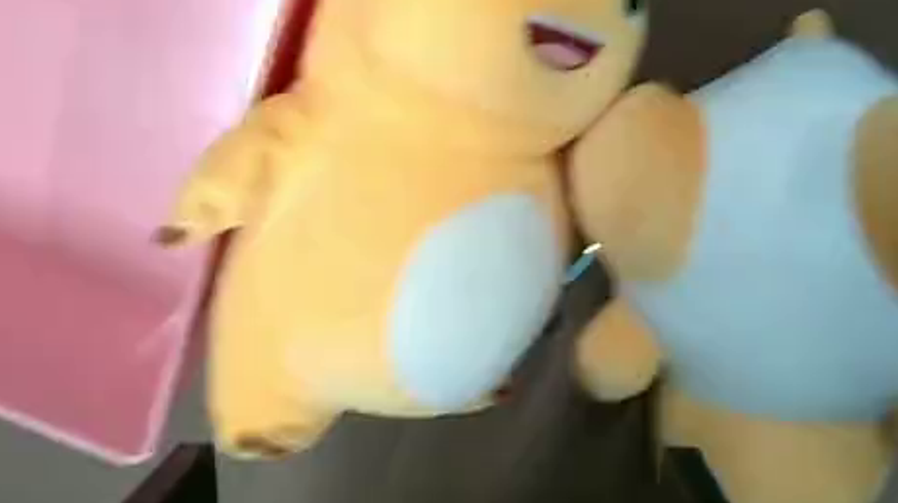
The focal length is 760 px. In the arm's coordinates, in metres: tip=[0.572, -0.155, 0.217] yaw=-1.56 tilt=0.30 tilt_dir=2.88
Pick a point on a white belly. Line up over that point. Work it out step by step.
White belly: at (477, 305)
Spot straight below the gripper: (491, 232)
Error right in the image ≈ -0.004 m
Error up in the image ≈ -0.025 m
Image right, in the arm's axes = (cos(yaw), sin(yaw)) = (cos(-1.56), sin(-1.56)) = (0.011, -1.000)
Image up, in the arm's axes = (-sin(yaw), cos(yaw)) = (1.000, 0.011)
Move = error right × image right + error up × image up = -0.004 × (0.011, -1.000) + (-0.025) × (1.000, 0.011) = (-0.025, 0.004) m
Target = tip + move = (0.572, -0.155) + (-0.025, 0.004) = (0.547, -0.151) m
Length of the move = √((-0.025)² + 0.004²) = 0.025 m
Lined up before moving (within 0.02 m)? 0.025 ≥ 0.02, so no
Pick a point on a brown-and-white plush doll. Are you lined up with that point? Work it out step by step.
Brown-and-white plush doll: at (813, 264)
Spot straight below the gripper: (491, 232)
Error right in the image ≈ 0.106 m
Error up in the image ≈ -0.006 m
Image right, in the arm's axes = (cos(yaw), sin(yaw)) = (cos(-1.56), sin(-1.56)) = (0.011, -1.000)
Image up, in the arm's axes = (-sin(yaw), cos(yaw)) = (1.000, 0.011)
Move = error right × image right + error up × image up = 0.106 × (0.011, -1.000) + (-0.006) × (1.000, 0.011) = (-0.005, -0.106) m
Target = tip + move = (0.572, -0.155) + (-0.005, -0.106) = (0.567, -0.261) m
Length of the move = √((-0.005)² + (-0.106)²) = 0.106 m
Lined up (within 0.02 m)? 0.106 ≥ 0.02, so no
